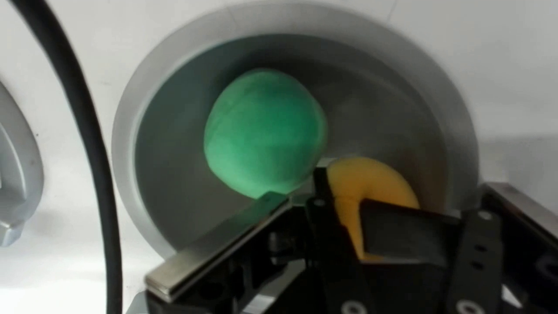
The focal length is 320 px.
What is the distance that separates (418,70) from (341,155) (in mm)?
50

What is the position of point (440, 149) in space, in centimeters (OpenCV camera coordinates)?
(6.6, -0.3, 13.1)

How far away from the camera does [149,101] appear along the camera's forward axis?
141 millimetres

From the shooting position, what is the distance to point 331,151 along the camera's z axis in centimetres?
14.9

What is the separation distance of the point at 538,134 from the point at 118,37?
169mm

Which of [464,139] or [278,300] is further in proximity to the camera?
[464,139]

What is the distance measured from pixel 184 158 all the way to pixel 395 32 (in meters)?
0.111

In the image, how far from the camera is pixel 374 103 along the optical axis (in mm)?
131

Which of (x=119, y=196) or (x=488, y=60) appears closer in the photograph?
(x=488, y=60)

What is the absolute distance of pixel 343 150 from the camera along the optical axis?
0.147 m

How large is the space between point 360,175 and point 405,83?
3.9 centimetres

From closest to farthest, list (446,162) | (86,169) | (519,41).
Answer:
(519,41) → (446,162) → (86,169)

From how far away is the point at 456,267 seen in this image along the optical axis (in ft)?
0.270

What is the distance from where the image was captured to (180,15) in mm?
121

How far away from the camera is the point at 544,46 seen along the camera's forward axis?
0.108m

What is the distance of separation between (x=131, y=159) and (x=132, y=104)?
2.9 cm

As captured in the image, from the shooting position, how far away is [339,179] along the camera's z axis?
0.130 m

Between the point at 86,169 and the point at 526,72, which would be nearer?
the point at 526,72

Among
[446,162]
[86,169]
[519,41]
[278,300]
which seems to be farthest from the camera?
[86,169]

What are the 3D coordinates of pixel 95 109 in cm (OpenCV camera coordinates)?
(-8.4, -2.2, 14.6)

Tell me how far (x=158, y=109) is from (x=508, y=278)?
5.80 inches

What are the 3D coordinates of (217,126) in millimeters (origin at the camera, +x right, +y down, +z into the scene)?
(-25, -12, 127)

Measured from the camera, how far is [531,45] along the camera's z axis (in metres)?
0.109
